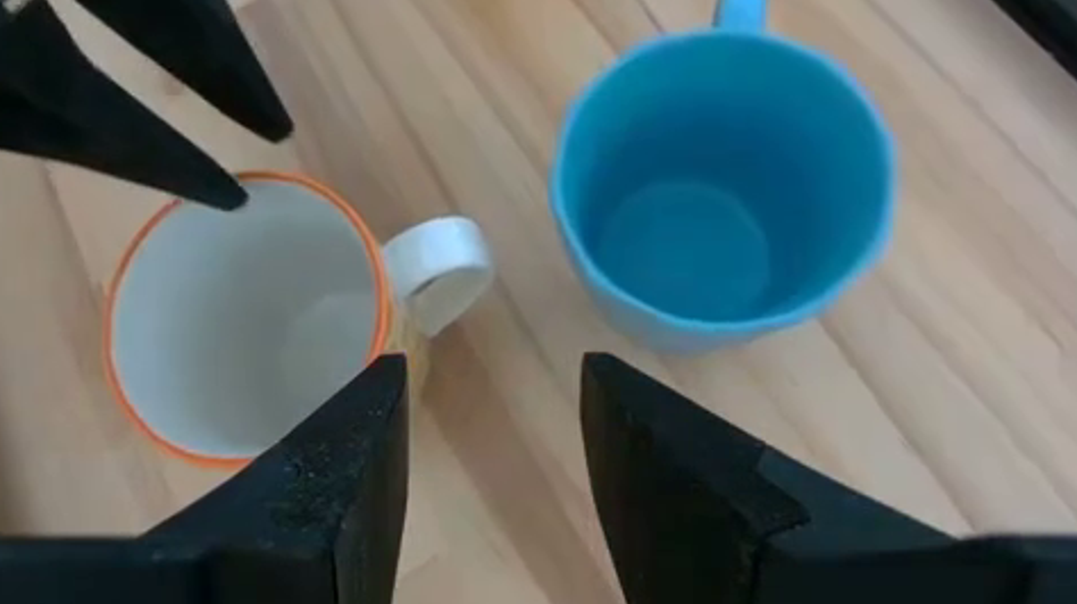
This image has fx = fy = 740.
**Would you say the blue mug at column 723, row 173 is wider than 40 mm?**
yep

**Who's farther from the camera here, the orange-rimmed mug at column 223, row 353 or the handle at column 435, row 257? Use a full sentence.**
Of the orange-rimmed mug at column 223, row 353 and the handle at column 435, row 257, the more remote from the camera is the orange-rimmed mug.

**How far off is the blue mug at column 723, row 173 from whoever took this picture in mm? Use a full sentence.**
The blue mug at column 723, row 173 sits 273 mm from the camera.

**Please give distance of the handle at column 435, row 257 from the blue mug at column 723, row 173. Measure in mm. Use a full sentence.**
Between the handle at column 435, row 257 and the blue mug at column 723, row 173, the distance is 127 mm.

